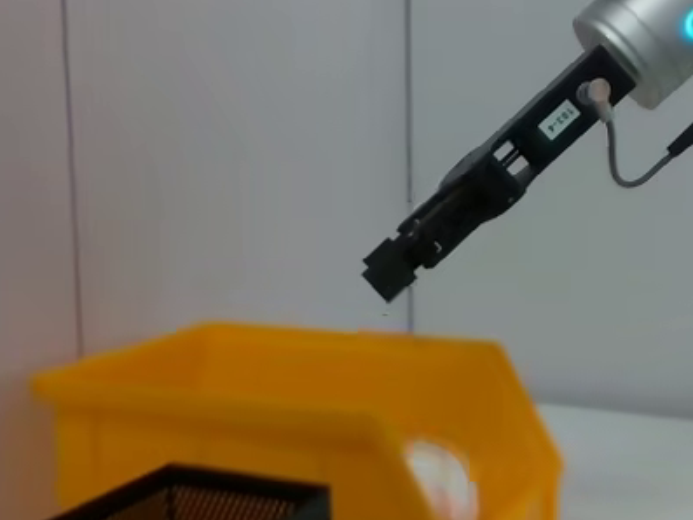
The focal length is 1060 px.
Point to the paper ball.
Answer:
[442,485]

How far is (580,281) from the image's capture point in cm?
86.7

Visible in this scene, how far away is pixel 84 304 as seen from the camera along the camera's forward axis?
58.6cm

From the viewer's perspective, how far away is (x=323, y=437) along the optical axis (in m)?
0.436

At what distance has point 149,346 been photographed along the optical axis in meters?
0.571

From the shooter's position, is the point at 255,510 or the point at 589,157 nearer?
the point at 255,510

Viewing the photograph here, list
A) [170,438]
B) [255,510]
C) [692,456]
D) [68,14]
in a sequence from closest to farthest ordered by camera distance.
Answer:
[255,510]
[170,438]
[68,14]
[692,456]

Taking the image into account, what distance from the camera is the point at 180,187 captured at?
25.66 inches

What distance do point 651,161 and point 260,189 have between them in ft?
1.040

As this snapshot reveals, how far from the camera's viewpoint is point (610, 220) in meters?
0.850

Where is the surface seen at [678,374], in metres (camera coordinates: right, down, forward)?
(0.264, 0.091, 0.840)

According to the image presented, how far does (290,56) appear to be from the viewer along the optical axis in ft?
2.472

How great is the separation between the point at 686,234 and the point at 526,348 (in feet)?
0.543

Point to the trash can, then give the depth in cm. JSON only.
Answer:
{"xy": [292, 405], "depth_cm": 44.6}

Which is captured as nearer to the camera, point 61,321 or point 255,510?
point 255,510

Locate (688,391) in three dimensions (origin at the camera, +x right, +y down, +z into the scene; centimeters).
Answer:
(27.2, 10.5, 83.8)

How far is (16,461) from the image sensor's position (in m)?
0.550

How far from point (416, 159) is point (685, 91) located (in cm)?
23.3

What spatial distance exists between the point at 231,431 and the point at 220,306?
0.242 meters
